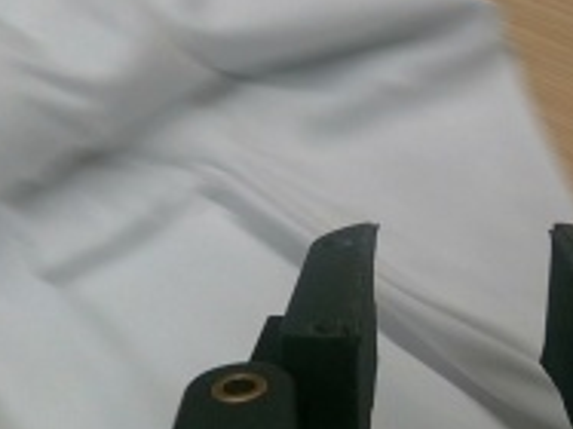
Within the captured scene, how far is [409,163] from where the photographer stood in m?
0.202

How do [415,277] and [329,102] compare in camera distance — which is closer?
[415,277]

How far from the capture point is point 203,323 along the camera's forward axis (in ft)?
0.620

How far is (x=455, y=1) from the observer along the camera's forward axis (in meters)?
0.225

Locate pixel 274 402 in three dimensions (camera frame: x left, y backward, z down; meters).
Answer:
(0.001, -0.068, 0.019)

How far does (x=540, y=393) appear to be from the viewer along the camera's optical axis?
0.159m

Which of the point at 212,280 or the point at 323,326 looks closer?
the point at 323,326

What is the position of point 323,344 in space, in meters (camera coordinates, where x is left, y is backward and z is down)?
(-0.004, -0.073, 0.014)

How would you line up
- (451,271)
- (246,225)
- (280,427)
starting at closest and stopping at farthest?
(280,427) → (451,271) → (246,225)

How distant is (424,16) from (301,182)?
72mm

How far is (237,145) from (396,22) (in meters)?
0.067

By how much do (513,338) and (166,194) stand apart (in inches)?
4.38

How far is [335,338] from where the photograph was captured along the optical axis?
0.241 feet

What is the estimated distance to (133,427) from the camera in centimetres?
17.6

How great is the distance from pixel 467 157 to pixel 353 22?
0.062m

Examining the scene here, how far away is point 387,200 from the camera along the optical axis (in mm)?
197

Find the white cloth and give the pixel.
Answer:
[72, 102]

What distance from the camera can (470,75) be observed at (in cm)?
21.5
